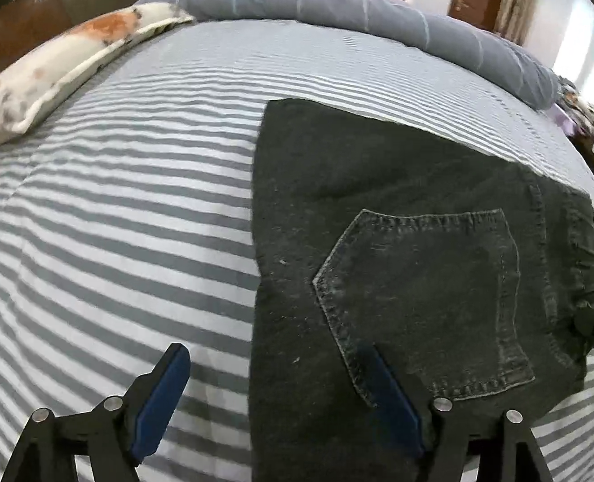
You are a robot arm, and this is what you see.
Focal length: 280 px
> Work out whether pixel column 385, row 57 or pixel column 173, row 329 is the more distant one.
Between pixel column 385, row 57 and pixel column 173, row 329, the greater distance from the camera belongs to pixel column 385, row 57.
> Depth estimate for pixel column 473, row 374, please. Measure in m.
The distance from the camera to pixel column 473, row 374 comes out to 0.106 m.
> Please report the distance between the lens and pixel column 374, row 306. Measure in m.
The image puts pixel column 374, row 306 at a depth of 0.122 m.
> the depth at pixel column 351, row 243? Measure in m.
In camera coordinates, pixel column 351, row 243 has a depth of 0.136 m.
> Is pixel column 269, row 59 out past 0.68 m from the camera? (yes/no)
No
